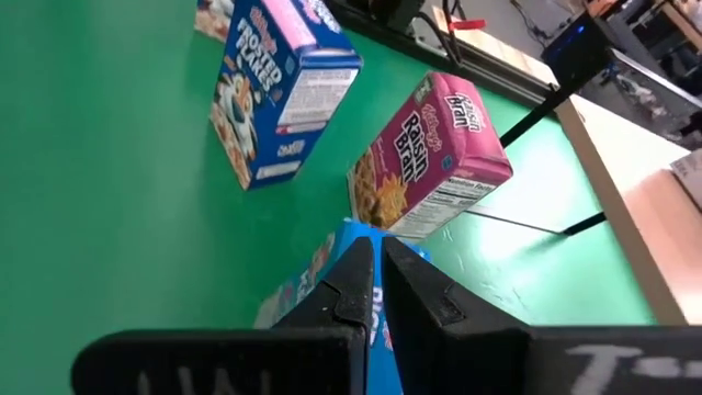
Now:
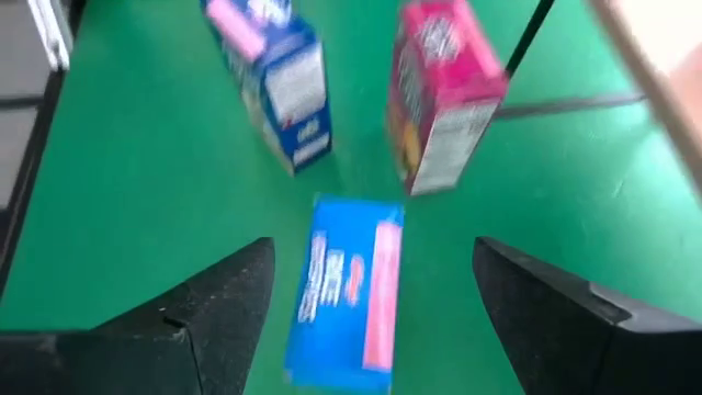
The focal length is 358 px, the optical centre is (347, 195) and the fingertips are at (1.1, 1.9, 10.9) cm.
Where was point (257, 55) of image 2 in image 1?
[302, 43]
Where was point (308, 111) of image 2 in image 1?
[306, 128]
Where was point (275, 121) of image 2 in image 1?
[276, 120]
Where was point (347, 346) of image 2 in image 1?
out of view
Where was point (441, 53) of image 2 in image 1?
[469, 121]
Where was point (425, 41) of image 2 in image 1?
[455, 105]
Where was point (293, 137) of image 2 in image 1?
[275, 148]
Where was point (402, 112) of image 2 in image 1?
[387, 168]
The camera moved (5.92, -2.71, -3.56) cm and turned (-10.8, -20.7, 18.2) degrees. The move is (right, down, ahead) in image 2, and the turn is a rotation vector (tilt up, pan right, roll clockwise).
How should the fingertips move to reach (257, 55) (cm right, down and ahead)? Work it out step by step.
In image 1: (302, 43)
Lens distortion: small
With the camera's turn undone = (302, 43) rotated by (10.8, 20.7, -18.2) degrees = (371, -40)
Disparity in x = 371 - 257 = 114 px
Pixels from centre = 371 - 347 = 24 px
Depth = (focal length · move right - pixels from centre · move ahead) / disparity = (358 · 5.92 - 24 · (-3.56)) / 114 = (2119.36 - (-85.44)) / 114 = 2204.8 / 114 = 19.3 cm
Right of the camera = (x - centre x) · depth / focal length = (257 - 347) · 19.3 / 358 = -4.9 cm
Down from the camera = (y - centre y) · depth / focal length = (55 - 195) · 19.3 / 358 = -7.5 cm
Offset = (right, down, depth) - fingertips = (-4.9, -7.5, 19.3) - (1.1, 1.9, 10.9) = (-6.0, -9.4, 8.4) cm
If I closed now, would that point be between the fingertips? no
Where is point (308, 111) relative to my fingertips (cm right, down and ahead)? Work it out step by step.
In image 1: (306, 128)
Lens distortion: small
With the camera's turn undone = (306, 128) rotated by (10.8, 20.7, -18.2) degrees = (405, 50)
Disparity in x = 405 - 308 = 97 px
Pixels from centre = 405 - 347 = 58 px
Depth = (focal length · move right - pixels from centre · move ahead) / disparity = (358 · 5.92 - 58 · (-3.56)) / 97 = (2119.36 - (-206.48)) / 97 = 2325.84 / 97 = 24.0 cm
Right of the camera = (x - centre x) · depth / focal length = (308 - 347) · 24.0 / 358 = -2.6 cm
Down from the camera = (y - centre y) · depth / focal length = (111 - 195) · 24.0 / 358 = -5.6 cm
Offset = (right, down, depth) - fingertips = (-2.6, -5.6, 24.0) - (1.1, 1.9, 10.9) = (-3.7, -7.5, 13.1) cm
If I closed now, would that point be between the fingertips? no
